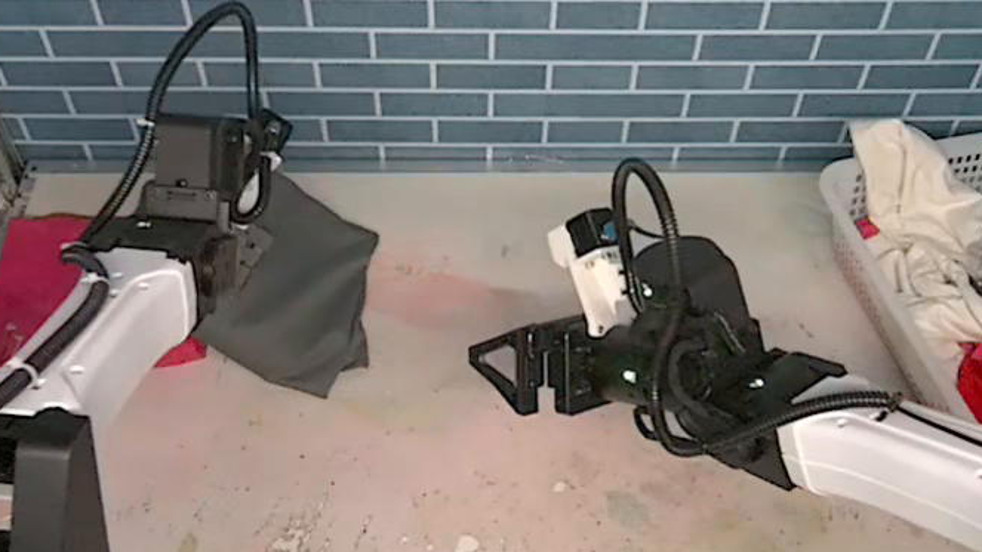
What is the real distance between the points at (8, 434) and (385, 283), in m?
0.627
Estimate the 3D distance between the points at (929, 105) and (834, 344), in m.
0.318
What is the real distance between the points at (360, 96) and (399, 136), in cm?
7.3
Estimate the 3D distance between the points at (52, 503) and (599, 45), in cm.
79.7
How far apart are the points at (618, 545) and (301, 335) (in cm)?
35.8
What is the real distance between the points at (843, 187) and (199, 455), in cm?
68.0
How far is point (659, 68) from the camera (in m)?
1.162
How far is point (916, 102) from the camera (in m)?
1.213
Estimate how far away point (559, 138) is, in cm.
124.6
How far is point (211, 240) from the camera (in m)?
0.718
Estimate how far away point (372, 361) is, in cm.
106.7
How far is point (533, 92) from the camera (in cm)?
116.5
